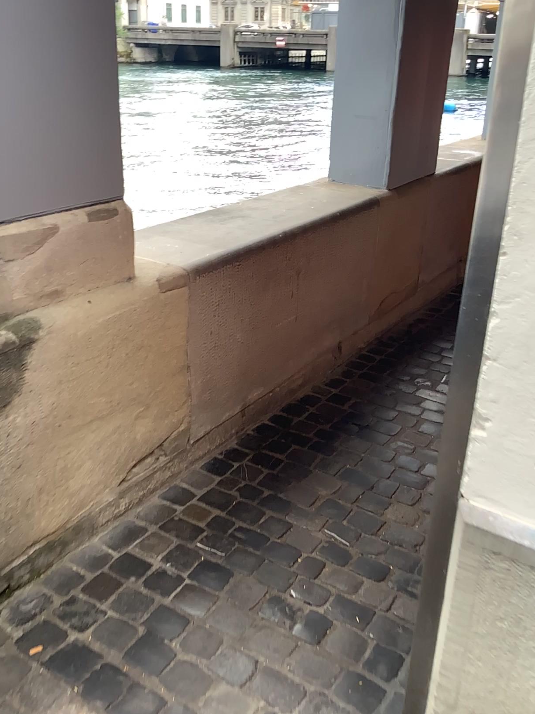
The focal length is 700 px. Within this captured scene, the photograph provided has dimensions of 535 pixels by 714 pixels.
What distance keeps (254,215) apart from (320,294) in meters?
0.42

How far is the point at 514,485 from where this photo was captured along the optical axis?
0.93 m

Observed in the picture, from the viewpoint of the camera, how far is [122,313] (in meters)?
1.89

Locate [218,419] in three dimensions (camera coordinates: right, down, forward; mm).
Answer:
(-170, 215, 2426)

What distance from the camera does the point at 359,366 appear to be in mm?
3102

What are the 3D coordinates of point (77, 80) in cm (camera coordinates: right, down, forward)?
(-46, -66, 165)

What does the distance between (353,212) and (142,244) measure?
1.00 metres

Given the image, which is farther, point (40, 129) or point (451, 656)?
point (40, 129)

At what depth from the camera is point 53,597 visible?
176cm

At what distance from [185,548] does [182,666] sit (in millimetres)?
399

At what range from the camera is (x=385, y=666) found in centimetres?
162

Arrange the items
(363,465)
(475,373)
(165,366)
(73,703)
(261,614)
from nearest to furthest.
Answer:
(475,373)
(73,703)
(261,614)
(165,366)
(363,465)

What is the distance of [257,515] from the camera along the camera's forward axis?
2104mm

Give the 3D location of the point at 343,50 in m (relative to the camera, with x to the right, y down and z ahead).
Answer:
(0.33, -1.32, 2.98)

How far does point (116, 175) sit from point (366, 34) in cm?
165

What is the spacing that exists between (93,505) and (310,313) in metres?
1.18

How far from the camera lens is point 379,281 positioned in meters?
3.28

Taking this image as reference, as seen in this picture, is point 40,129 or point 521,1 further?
point 40,129

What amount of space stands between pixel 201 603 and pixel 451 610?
2.91 ft

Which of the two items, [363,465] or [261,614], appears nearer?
[261,614]

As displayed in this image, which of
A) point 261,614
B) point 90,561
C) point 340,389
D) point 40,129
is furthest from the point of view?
point 340,389

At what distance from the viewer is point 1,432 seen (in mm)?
1624

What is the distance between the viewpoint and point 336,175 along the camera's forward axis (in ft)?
10.6
